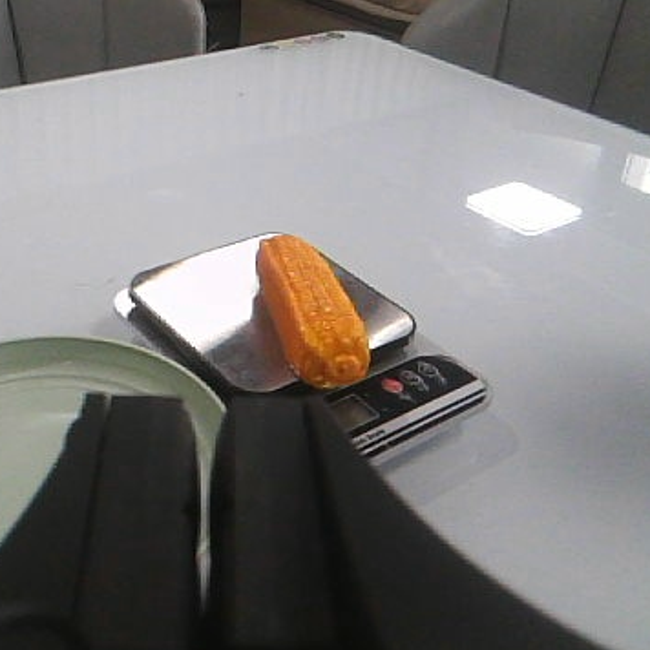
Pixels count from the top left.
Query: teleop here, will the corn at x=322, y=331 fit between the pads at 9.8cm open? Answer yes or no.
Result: Yes.
